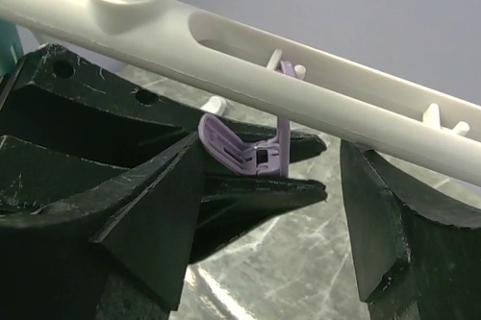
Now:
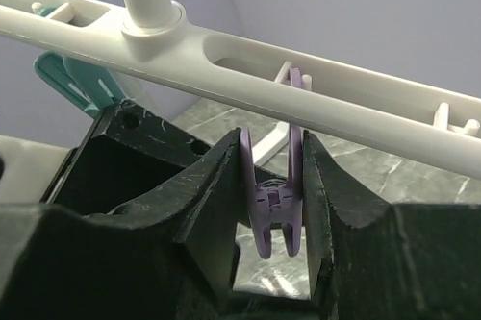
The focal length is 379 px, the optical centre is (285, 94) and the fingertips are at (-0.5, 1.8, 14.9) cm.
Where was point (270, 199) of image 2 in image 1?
[257, 161]
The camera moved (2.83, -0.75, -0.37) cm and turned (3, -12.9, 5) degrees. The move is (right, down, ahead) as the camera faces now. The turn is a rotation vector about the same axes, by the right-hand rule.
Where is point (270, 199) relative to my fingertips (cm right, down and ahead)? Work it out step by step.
Match in image 1: (257, 161)
Lens distortion: small
With the camera's turn undone = (257, 161) rotated by (-3, 12.9, -5) degrees = (350, 181)
Shift in x = 350 - 270 = 80 px
Pixels from centre = 350 - 285 = 65 px
Depth = (focal length * move right - pixels from centre * move ahead) / shift = (379 * 2.83 - 65 * (-0.37)) / 80 = (1072.57 - (-24.05)) / 80 = 1096.62 / 80 = 13.7 cm
Right of the camera = (x - centre x) * depth / focal length = (270 - 285) * 13.7 / 379 = -0.5 cm
Down from the camera = (y - centre y) * depth / focal length = (199 - 94) * 13.7 / 379 = 3.8 cm
Offset = (right, down, depth) - fingertips = (-0.5, 3.8, 13.7) - (-0.5, 1.8, 14.9) = (0.0, 2.0, -1.2) cm
Would closing now pinch that exact spot? yes
